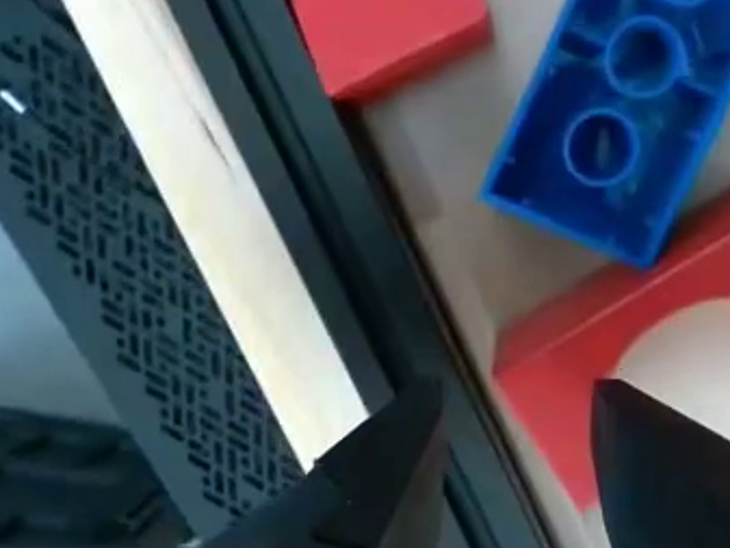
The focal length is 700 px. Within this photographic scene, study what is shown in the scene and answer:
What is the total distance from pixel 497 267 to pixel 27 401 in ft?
3.94

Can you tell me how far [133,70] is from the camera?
5.73 inches

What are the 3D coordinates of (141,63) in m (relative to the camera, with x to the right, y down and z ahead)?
(-0.043, -0.041, 0.144)

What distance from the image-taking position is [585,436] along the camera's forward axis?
0.12 m

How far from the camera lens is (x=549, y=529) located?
0.15 metres

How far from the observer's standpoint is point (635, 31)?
4.41 inches

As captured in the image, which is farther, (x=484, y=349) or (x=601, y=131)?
(x=484, y=349)

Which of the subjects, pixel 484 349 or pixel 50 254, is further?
pixel 50 254

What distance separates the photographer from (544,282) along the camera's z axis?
141mm

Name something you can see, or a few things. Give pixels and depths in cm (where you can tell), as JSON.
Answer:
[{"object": "blue block", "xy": [655, 61], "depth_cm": 11.3}, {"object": "red arch block", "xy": [685, 308]}]

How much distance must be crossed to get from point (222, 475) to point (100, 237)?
0.566 ft

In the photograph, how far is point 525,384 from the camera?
0.382 ft

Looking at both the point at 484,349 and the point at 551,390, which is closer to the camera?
the point at 551,390

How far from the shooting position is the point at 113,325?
18.55 inches

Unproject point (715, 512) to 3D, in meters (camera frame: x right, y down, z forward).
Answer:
(0.032, 0.022, 0.060)

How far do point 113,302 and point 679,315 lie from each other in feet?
1.31

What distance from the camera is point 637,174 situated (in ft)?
0.38

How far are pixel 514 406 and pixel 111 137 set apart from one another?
1.265 feet
